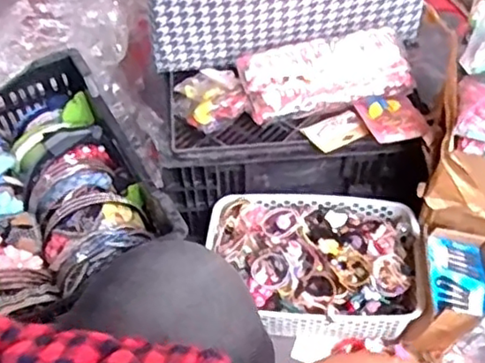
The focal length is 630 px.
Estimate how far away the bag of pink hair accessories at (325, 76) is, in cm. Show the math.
Edges: (244, 90), (407, 59)
Real span ≈ 23.7 cm
Span in pixels = √((407 - 244)² + (90 - 59)²) = 166 px
Distance from the camera = focal length × real span / span in pixels = 630 × 23.7 / 166 = 89.9 cm
